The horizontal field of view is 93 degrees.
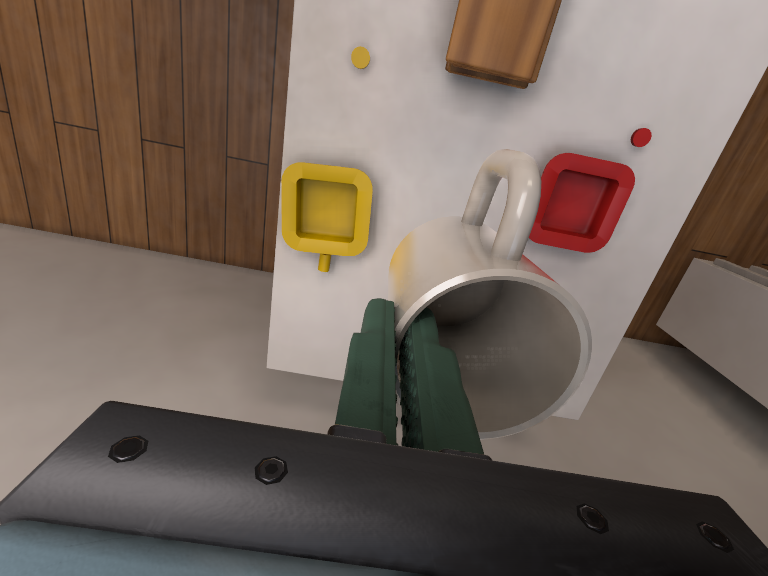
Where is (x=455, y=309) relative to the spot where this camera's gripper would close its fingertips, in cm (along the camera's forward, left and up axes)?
(7.0, -3.8, 0.2)

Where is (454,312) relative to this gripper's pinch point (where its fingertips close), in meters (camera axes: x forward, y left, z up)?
(0.071, -0.038, 0.000)

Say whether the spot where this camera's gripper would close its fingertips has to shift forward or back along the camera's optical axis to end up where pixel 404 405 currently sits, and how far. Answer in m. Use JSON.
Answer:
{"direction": "back", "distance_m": 0.038}

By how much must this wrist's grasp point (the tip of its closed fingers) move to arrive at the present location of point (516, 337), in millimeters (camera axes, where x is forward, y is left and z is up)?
(34, -62, -10)

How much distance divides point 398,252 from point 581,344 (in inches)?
3.86

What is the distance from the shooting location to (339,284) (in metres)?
0.599

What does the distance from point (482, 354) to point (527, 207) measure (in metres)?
0.095

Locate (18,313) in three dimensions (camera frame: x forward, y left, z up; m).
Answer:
(0.905, 0.901, -0.063)

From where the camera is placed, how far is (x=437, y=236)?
171mm

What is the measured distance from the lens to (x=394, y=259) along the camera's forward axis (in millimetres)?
197

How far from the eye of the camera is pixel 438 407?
93 mm

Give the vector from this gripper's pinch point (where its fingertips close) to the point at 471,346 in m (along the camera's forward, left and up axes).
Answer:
(0.052, -0.043, -0.018)

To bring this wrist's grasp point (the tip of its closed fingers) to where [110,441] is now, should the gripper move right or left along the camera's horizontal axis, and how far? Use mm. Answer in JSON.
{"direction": "left", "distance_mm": 45}

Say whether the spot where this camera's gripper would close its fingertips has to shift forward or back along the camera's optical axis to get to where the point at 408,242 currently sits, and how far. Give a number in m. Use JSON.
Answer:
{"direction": "forward", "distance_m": 0.039}

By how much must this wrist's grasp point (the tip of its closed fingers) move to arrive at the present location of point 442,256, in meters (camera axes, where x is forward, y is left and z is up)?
(-0.007, -0.018, 0.027)

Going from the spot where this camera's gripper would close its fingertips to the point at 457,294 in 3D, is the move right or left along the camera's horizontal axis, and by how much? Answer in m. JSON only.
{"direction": "right", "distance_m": 0.038}

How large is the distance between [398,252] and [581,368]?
0.332 feet

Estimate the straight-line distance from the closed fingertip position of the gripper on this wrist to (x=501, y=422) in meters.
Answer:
0.061

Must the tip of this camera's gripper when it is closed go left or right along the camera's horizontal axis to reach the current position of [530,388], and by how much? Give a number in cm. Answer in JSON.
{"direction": "right", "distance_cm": 5.8}

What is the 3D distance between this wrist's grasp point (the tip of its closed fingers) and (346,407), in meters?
0.068
